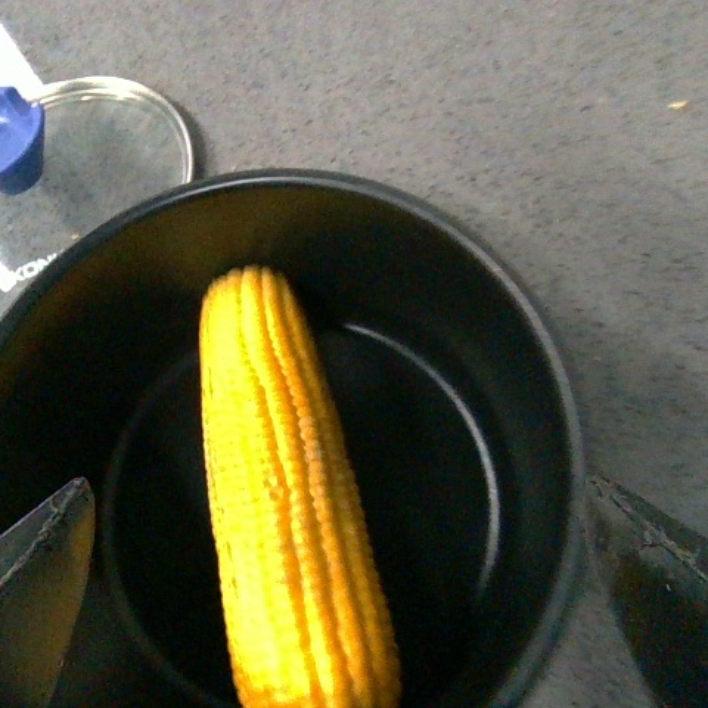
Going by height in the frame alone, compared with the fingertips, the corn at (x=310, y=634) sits lower.
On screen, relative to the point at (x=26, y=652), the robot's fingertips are higher.
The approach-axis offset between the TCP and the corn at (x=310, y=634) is 2.6 centimetres.
